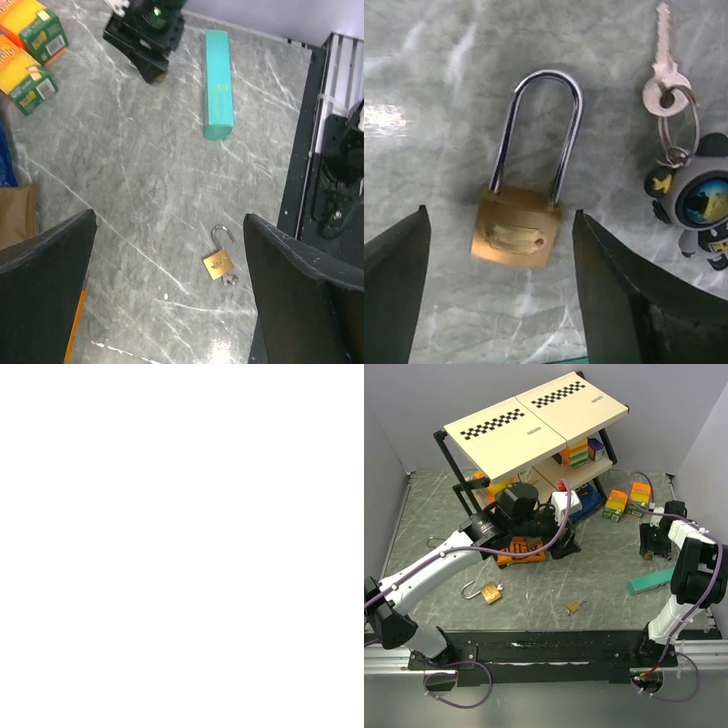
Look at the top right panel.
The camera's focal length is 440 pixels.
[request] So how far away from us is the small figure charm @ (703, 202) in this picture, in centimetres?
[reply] 13cm.
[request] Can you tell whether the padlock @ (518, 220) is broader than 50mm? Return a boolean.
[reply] False
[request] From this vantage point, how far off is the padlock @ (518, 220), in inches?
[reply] 6in.
